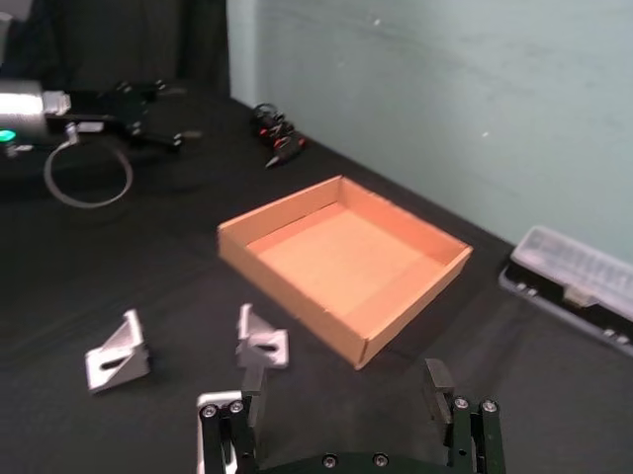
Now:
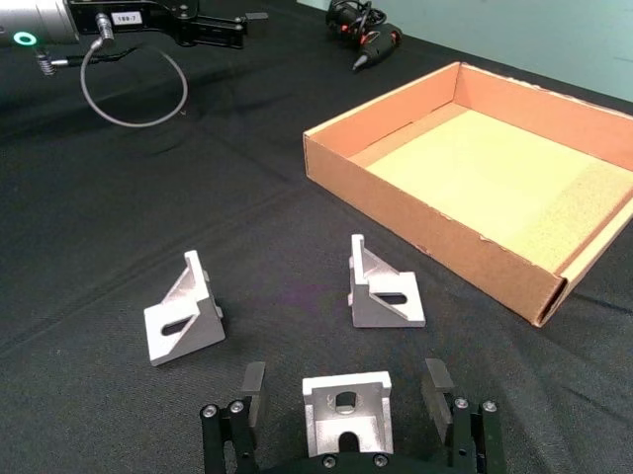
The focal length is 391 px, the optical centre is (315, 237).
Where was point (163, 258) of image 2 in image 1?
[103, 313]
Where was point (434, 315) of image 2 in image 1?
[295, 360]
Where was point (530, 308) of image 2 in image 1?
[353, 357]
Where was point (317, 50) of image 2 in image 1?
[241, 145]
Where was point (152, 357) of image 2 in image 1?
[92, 387]
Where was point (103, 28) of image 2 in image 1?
[72, 134]
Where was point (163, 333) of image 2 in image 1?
[101, 369]
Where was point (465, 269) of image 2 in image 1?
[318, 330]
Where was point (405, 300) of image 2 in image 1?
[277, 349]
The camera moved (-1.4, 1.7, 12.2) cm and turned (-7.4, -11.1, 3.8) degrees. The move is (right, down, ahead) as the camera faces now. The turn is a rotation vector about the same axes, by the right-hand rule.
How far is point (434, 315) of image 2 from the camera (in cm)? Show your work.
Match in image 1: (295, 360)
Lens distortion: small
Corrected for the turn = (295, 360) rotated by (7.4, 11.1, -3.8) degrees = (377, 306)
Parallax in x = 377 - 434 = -57 px
Pixels from centre = 377 - 315 = 62 px
Depth = (focal length * move right - pixels from centre * move ahead) / parallax = (391 * (-1.4) - 62 * 12.2) / (-57) = (-547.4 - 756.4) / (-57) = -1303.8 / (-57) = 22.9 cm
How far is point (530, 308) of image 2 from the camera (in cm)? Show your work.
Match in image 1: (353, 357)
Lens distortion: small
Corrected for the turn = (353, 357) rotated by (7.4, 11.1, -3.8) degrees = (436, 302)
Parallax in x = 436 - 530 = -94 px
Pixels from centre = 436 - 315 = 121 px
Depth = (focal length * move right - pixels from centre * move ahead) / parallax = (391 * (-1.4) - 121 * 12.2) / (-94) = (-547.4 - 1476.2) / (-94) = -2023.6 / (-94) = 21.5 cm
